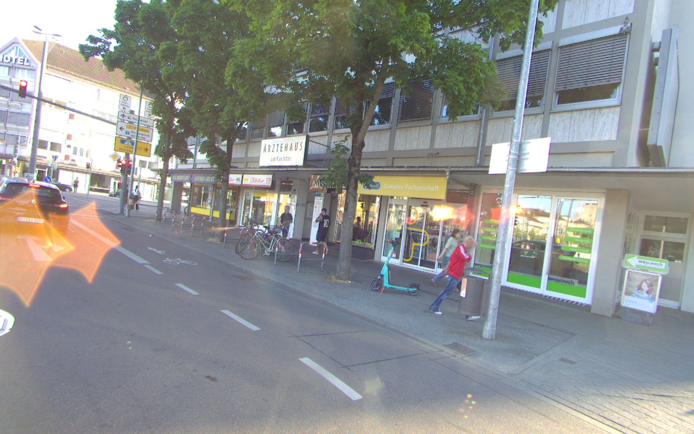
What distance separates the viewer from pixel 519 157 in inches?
225

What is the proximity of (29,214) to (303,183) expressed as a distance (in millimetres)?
10446

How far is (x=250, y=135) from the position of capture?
21085mm

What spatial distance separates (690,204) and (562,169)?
15.5 feet

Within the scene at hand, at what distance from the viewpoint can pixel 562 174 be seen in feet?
26.4

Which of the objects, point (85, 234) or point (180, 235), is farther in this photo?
point (180, 235)

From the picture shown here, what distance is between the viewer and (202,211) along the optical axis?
24.8 metres

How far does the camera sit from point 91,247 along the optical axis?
9.47 metres

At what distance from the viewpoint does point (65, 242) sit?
9.64 meters

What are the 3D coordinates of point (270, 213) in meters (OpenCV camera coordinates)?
(-4.23, -0.69, 19.43)

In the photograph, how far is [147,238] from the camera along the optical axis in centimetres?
1320

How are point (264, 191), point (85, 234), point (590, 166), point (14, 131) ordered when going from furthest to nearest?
point (14, 131)
point (264, 191)
point (85, 234)
point (590, 166)

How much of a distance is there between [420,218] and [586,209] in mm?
6295

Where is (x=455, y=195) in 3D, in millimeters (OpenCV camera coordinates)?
(4123, -1136, 13706)

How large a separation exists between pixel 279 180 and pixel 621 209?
1444 centimetres

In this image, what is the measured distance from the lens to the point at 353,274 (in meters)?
10.6

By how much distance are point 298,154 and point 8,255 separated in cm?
976

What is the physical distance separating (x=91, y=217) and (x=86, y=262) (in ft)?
42.5

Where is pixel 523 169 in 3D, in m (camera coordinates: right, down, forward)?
(2.81, -0.88, 5.72)

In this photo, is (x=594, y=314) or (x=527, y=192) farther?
(x=527, y=192)

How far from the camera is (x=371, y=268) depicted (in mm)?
12040

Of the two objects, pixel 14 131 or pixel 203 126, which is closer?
pixel 203 126

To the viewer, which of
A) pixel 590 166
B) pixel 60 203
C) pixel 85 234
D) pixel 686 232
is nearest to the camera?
pixel 590 166
